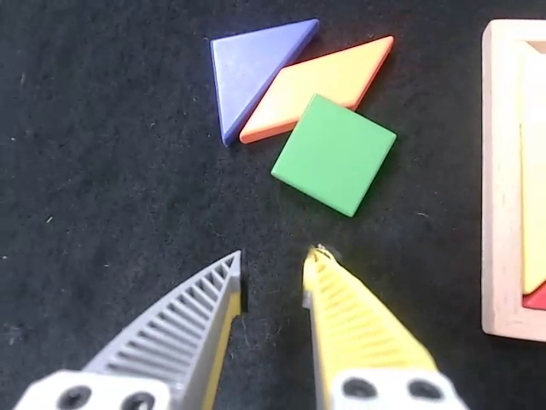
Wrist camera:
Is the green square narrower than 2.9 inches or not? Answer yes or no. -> yes
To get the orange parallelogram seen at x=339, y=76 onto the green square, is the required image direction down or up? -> down
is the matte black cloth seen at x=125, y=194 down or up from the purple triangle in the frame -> down
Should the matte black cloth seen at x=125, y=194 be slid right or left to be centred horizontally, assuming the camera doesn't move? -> right
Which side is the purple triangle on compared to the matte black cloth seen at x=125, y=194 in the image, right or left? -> right
